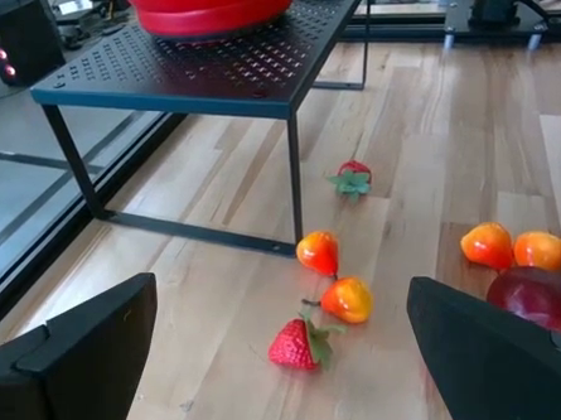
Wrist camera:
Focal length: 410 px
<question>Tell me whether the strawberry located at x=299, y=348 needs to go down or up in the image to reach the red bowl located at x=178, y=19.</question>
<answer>Up.</answer>
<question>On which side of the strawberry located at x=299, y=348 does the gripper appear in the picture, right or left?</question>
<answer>Left.</answer>
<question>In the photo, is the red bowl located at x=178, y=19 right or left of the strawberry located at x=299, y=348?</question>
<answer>Left.</answer>
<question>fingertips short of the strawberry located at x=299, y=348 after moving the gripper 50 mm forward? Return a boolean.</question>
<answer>True</answer>
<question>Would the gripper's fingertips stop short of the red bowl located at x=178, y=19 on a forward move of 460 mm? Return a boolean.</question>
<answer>False</answer>
